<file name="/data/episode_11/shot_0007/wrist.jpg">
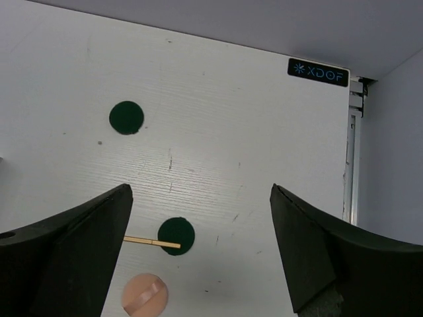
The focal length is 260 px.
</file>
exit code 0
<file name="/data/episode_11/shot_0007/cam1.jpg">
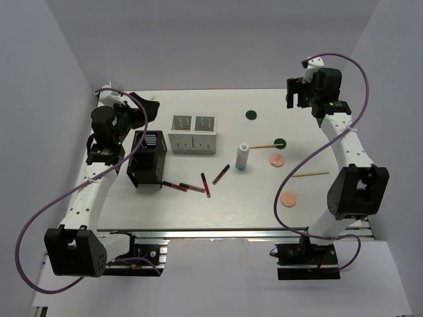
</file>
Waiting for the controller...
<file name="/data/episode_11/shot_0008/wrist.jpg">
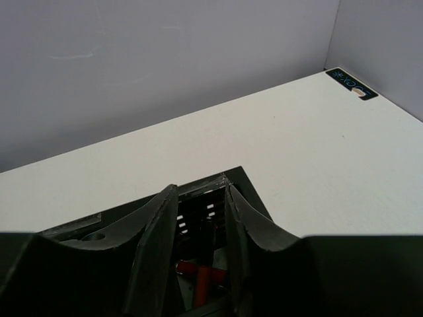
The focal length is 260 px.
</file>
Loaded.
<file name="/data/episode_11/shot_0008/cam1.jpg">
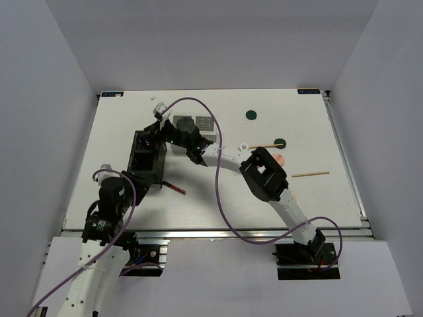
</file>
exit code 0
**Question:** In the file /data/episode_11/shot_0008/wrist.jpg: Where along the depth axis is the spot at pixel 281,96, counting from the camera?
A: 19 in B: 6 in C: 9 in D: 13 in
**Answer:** A: 19 in

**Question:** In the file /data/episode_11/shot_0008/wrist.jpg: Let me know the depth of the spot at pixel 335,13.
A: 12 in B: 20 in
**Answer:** B: 20 in

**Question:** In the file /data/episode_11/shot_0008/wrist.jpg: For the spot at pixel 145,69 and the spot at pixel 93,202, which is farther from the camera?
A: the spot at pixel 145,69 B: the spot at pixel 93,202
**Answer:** A: the spot at pixel 145,69

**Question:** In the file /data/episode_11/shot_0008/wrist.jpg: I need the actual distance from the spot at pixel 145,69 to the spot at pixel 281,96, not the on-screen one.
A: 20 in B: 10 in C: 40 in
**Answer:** B: 10 in

